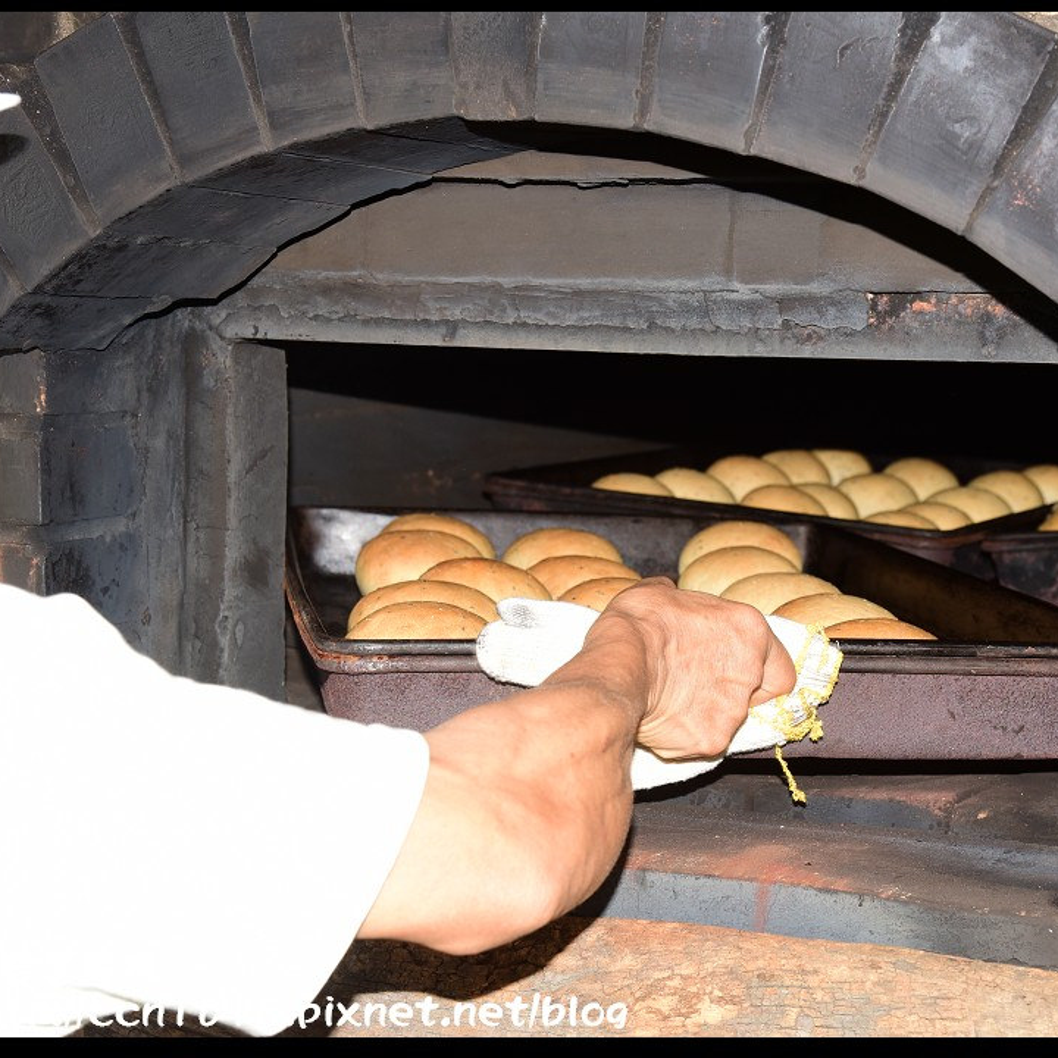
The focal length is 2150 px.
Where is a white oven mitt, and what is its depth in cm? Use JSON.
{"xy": [563, 638], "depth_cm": 104.6}
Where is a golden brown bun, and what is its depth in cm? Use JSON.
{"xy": [425, 597], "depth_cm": 134.3}
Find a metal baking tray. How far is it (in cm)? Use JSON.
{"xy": [876, 688], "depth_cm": 117.7}
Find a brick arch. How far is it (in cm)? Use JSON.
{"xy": [403, 103], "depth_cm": 108.7}
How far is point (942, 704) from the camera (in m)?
1.18
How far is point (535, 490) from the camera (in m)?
1.76
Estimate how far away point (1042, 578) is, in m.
1.57
